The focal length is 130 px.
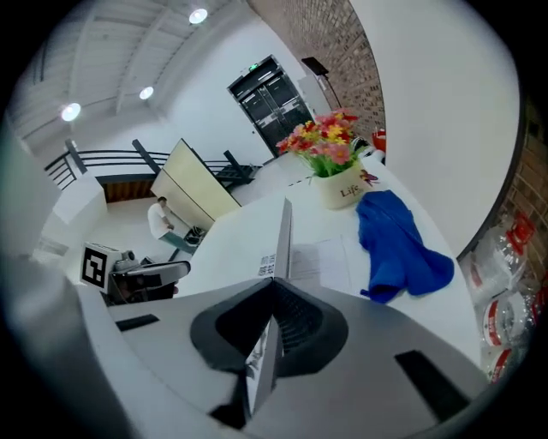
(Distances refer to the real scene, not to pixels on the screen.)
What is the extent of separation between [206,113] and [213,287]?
5976mm

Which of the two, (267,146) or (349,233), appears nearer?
(349,233)

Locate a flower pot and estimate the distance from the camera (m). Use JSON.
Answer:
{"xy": [339, 185], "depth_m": 0.241}

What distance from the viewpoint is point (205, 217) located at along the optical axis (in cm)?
287.3

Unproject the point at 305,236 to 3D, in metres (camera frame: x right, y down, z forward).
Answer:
(0.069, 0.046, 0.279)

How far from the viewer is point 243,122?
4.13 m

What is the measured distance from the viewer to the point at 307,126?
0.755 feet

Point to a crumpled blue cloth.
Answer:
[393, 245]

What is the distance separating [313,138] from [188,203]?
10.370 feet

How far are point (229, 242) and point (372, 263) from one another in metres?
0.44

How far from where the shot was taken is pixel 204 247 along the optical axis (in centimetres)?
56.3

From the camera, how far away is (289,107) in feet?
12.04

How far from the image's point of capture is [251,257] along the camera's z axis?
1.098ft

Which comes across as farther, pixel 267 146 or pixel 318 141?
pixel 267 146

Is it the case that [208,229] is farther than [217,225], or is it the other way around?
[208,229]

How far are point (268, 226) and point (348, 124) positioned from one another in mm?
322

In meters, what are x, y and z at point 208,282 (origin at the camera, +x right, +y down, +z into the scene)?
(-0.210, 0.213, 0.357)

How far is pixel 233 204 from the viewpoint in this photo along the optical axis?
2.55 metres

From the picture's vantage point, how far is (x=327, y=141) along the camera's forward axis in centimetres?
19.3
